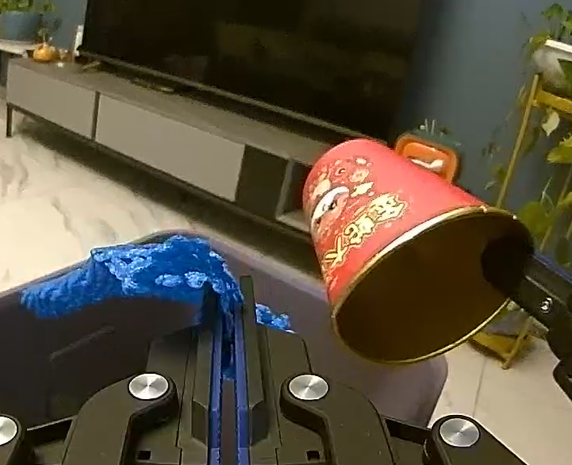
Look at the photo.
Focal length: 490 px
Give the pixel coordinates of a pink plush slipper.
There isn't a pink plush slipper in this view.
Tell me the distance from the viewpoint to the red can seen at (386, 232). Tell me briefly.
Along the camera's viewing axis, the red can seen at (386, 232) is 14.9 cm out.
